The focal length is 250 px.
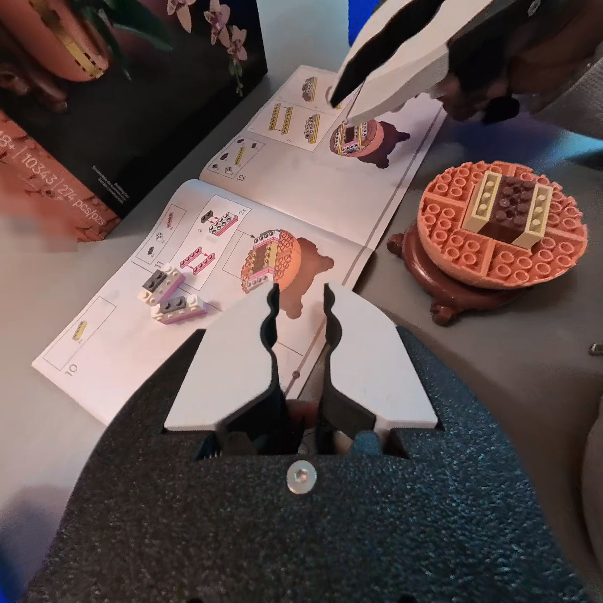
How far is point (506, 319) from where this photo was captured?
16.8 cm

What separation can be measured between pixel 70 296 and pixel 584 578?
35.4 cm

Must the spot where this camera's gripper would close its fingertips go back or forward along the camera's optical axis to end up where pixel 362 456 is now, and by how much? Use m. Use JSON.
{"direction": "back", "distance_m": 0.091}

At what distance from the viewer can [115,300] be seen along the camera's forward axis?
0.196 m

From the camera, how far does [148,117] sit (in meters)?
0.206

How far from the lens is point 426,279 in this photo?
0.157 metres

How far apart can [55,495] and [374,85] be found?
0.302m

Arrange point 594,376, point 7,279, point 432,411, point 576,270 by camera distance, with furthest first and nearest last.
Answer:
1. point 7,279
2. point 576,270
3. point 594,376
4. point 432,411

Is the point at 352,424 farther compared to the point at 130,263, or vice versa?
the point at 130,263

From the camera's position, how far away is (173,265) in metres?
0.204

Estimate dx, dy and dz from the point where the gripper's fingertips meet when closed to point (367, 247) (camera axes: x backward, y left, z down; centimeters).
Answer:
(-5.2, -5.1, -3.3)

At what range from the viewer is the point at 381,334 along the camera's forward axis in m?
0.090

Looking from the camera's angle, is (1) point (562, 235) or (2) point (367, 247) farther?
(2) point (367, 247)

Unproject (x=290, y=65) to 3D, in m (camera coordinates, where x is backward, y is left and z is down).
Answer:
(-0.297, 0.013, -0.277)

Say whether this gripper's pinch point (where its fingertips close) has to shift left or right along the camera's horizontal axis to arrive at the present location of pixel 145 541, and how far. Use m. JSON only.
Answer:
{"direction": "left", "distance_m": 0.026}

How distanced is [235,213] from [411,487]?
208mm

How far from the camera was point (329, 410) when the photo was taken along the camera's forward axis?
7.5 cm

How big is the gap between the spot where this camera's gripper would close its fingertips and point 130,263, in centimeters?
15.7

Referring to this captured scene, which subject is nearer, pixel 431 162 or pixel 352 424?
pixel 352 424

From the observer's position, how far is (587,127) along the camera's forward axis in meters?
0.185

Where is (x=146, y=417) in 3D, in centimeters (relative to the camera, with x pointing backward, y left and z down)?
(-6.5, 4.0, 3.0)

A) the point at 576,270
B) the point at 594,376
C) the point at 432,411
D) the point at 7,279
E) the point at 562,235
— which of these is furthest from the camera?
the point at 7,279

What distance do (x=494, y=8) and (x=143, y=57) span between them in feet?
0.722

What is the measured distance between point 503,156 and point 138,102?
0.995ft

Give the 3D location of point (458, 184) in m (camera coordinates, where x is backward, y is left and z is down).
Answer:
(-0.144, -0.089, -0.066)

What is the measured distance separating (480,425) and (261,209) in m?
0.200

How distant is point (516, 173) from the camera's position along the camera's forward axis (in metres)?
0.147
